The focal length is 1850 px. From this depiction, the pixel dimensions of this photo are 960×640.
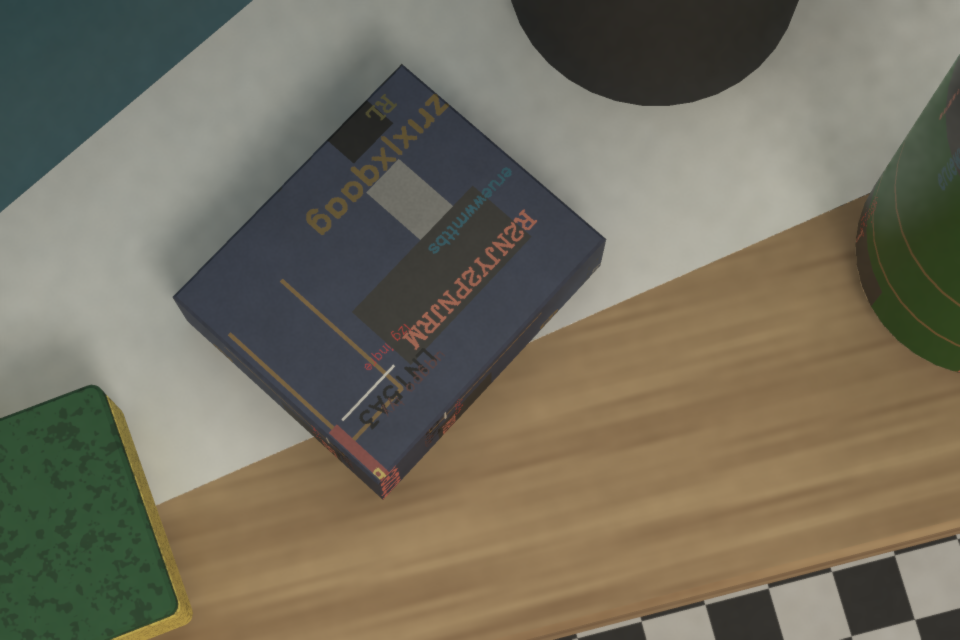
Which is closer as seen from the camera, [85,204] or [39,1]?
[39,1]

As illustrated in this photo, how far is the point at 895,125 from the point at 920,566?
0.633m

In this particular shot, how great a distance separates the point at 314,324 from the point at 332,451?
3.5cm

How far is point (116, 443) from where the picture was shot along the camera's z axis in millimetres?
449

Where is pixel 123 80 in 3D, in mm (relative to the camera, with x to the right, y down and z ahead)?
(-94, -63, 489)

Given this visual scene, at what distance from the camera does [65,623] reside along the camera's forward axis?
17.27 inches

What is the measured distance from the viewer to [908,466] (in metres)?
0.479

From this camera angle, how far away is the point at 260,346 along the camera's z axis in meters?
0.459

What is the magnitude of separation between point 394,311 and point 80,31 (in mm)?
103

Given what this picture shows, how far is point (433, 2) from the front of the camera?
0.510 metres

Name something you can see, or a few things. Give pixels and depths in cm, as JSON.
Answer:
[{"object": "box", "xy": [391, 279], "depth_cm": 46.4}]

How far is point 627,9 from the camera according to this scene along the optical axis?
0.445 meters

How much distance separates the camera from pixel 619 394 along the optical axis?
1.588 ft

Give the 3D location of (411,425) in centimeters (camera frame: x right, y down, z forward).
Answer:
(-1.7, 2.6, 45.4)

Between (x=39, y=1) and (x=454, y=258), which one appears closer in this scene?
(x=39, y=1)

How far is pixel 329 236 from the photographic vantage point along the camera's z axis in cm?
46.6

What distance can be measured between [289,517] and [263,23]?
13.7cm

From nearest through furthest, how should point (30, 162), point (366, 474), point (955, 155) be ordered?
point (955, 155), point (366, 474), point (30, 162)
